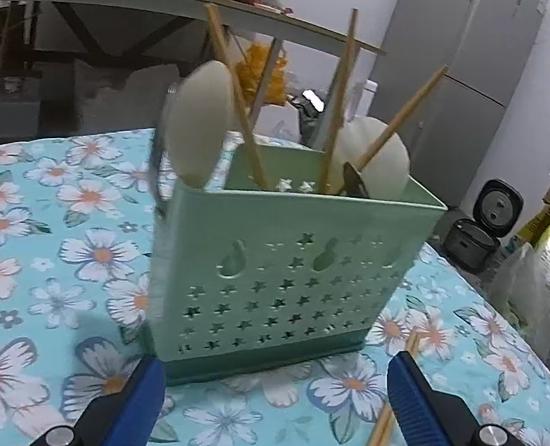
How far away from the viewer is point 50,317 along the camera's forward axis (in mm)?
233

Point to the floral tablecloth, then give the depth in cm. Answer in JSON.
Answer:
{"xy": [18, 302], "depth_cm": 23.0}

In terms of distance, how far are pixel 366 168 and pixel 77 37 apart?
5.485 ft

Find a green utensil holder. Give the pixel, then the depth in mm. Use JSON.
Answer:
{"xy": [275, 276], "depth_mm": 216}

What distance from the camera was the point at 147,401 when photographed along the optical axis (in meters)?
0.094

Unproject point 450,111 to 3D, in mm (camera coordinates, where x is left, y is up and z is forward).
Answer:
(-919, 608, 1875)

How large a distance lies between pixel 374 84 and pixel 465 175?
774mm

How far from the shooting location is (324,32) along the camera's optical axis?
2.534 feet

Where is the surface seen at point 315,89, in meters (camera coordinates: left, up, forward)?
(-0.223, 0.758, 2.126)

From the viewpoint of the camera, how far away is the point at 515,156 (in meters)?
2.019

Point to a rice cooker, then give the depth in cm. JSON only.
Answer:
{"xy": [480, 231], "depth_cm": 171.1}

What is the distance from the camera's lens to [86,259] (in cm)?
29.6

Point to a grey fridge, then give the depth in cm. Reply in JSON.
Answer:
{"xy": [474, 65], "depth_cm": 174.0}

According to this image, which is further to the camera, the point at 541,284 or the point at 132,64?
the point at 132,64

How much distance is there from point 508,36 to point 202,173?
7.324 feet

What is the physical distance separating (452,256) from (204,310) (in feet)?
5.621

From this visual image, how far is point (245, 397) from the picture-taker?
0.234 m

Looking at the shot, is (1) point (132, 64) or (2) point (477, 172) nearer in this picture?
(1) point (132, 64)

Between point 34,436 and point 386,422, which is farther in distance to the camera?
point 386,422

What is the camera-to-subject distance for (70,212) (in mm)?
340

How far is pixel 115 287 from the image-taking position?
0.282 meters
